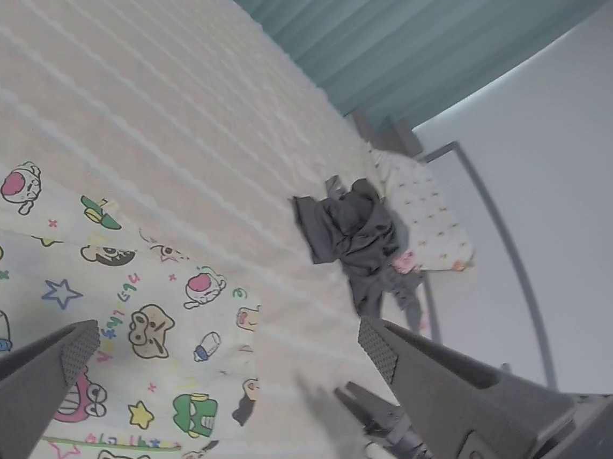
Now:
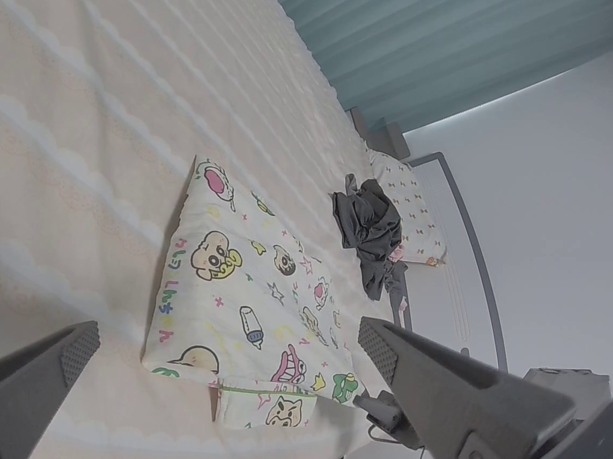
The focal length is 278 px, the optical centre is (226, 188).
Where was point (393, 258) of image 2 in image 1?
[402, 269]
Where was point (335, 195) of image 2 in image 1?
[295, 200]
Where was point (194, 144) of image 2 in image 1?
[26, 149]
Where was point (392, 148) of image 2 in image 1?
[402, 145]
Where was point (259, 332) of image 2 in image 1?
hidden
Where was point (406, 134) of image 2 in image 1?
[416, 129]
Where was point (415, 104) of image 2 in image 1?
[419, 95]
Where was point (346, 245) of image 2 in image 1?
[317, 260]
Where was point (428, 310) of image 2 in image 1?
[460, 323]
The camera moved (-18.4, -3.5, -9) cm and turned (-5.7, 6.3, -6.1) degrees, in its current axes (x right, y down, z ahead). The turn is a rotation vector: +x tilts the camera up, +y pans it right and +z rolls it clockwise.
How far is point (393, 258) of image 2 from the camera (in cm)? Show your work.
In image 1: (402, 269)
Lens distortion: too large to triangulate
Depth by eye ≈ 91.1 cm
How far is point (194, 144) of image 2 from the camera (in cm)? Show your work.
In image 1: (26, 149)
Lens distortion: too large to triangulate
Depth by eye ≈ 30.7 cm
